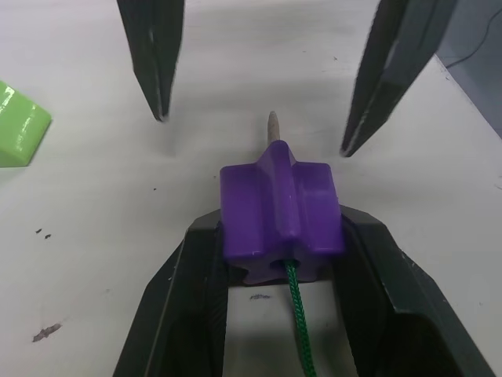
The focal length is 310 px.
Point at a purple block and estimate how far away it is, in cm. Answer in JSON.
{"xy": [281, 214], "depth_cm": 7.2}
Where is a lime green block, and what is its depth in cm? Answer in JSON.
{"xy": [25, 122], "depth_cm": 12.9}
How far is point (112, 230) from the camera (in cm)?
10.6
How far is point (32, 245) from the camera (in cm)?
10.5
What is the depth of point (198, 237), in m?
0.074
